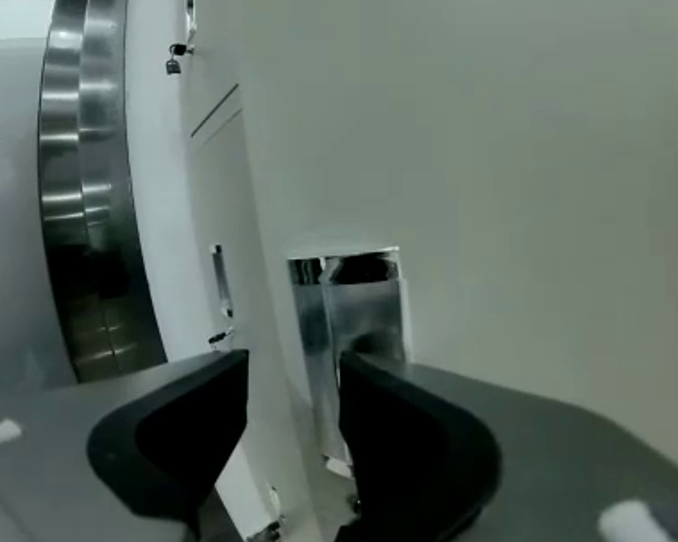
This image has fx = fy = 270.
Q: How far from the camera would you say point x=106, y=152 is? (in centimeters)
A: 28.2 cm
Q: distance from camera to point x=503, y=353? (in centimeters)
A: 14.0 cm
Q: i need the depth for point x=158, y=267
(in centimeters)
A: 36.1 cm
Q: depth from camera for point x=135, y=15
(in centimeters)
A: 26.2 cm
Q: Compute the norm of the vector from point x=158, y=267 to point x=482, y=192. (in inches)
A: 16.6 in
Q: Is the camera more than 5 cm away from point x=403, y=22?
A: Yes
